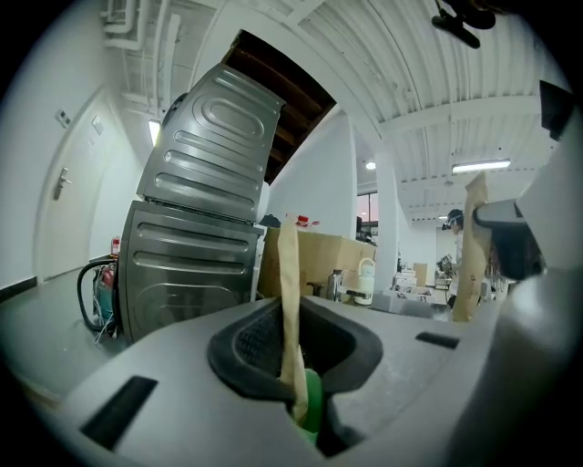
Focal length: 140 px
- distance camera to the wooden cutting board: not visible
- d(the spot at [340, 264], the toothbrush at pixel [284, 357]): not in frame
- the spot at [412, 189] depth from viewpoint: 2649 mm
- more distant: the spot at [383, 257] or the spot at [412, 161]: the spot at [412, 161]
- range to the cardboard box at pixel [328, 264]: 558 mm
- pixel of the white bottle: [365, 282]
- sensor-to-grey metal appliance at pixel [199, 227] distance: 437 mm
